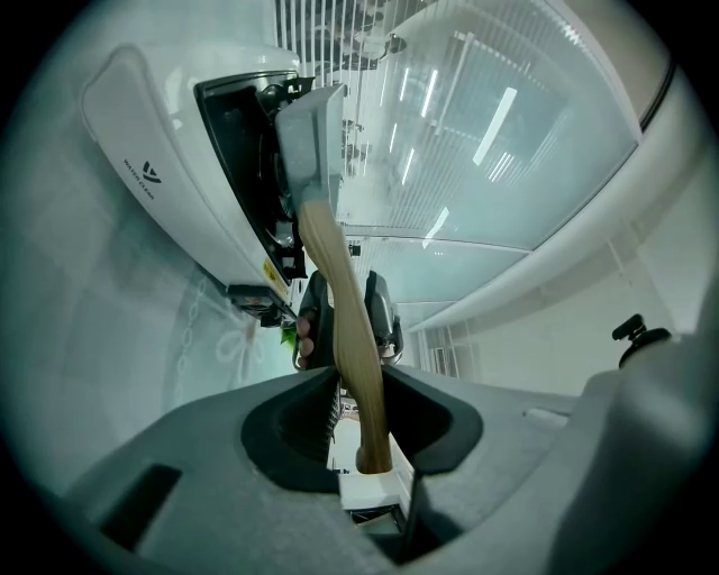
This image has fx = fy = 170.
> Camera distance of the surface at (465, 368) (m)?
2.574 m.
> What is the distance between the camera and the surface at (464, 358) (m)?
2.619 m.
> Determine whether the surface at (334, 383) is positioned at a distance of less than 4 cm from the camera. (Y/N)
N.
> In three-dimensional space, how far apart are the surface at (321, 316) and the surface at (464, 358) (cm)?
336.1 cm.
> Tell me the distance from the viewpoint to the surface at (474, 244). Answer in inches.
35.2 in.
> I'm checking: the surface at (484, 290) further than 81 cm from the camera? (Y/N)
Y.
